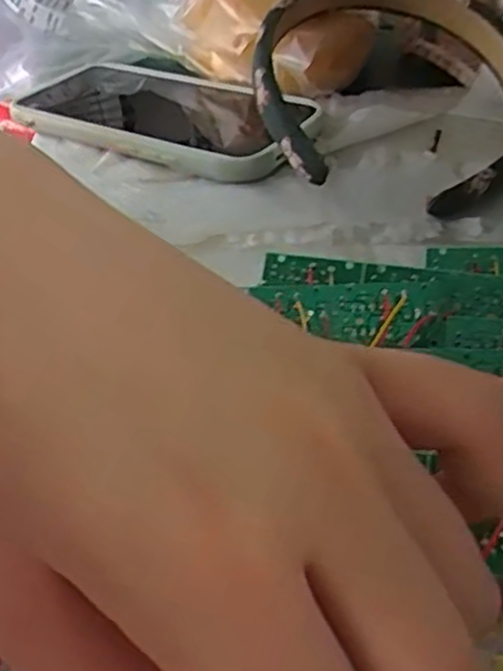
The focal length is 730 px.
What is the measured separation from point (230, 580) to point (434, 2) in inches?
14.93

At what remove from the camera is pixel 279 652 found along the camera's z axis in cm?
9.5

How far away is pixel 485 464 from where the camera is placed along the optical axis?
0.129m

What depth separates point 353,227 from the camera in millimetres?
314

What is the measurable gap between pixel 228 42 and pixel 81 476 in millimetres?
351

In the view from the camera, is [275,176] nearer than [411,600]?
No

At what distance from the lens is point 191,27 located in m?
0.418

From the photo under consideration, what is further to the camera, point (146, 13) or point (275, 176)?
point (146, 13)

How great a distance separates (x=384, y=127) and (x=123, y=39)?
0.182 m

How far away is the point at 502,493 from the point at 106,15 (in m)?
0.421

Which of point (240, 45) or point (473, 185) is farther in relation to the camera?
point (240, 45)

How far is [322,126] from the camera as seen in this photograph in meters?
0.380

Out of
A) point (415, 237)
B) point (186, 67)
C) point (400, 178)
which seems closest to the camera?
point (415, 237)

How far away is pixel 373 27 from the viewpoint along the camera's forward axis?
40.2 centimetres

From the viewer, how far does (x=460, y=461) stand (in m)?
0.131

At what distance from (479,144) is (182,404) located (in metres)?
0.309

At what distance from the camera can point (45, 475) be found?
0.337 feet

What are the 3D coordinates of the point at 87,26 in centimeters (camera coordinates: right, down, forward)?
(-10.3, -19.2, 46.4)

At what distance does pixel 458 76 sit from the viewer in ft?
1.412

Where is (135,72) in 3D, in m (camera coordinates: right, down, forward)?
(-0.071, -0.159, 0.450)

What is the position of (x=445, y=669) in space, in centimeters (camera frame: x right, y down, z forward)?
(2.9, 4.9, 10.5)

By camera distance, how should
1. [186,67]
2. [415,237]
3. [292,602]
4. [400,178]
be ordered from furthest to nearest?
1. [186,67]
2. [400,178]
3. [415,237]
4. [292,602]
